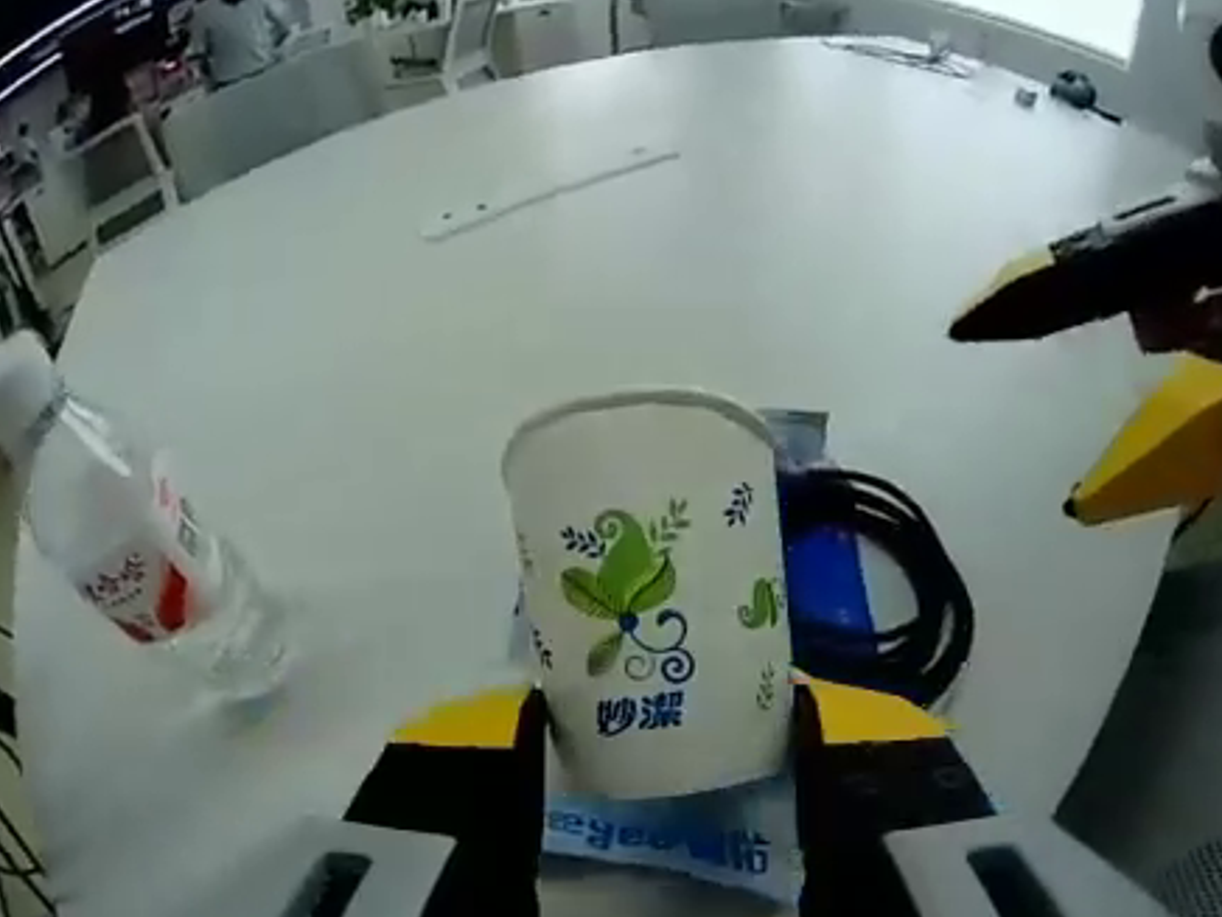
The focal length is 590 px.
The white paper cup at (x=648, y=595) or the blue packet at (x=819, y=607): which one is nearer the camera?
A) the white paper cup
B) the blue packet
A)
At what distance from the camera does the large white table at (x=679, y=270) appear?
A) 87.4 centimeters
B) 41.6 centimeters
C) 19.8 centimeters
B)
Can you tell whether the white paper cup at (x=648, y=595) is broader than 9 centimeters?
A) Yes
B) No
B)
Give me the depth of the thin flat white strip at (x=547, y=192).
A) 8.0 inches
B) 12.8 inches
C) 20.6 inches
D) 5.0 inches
C)
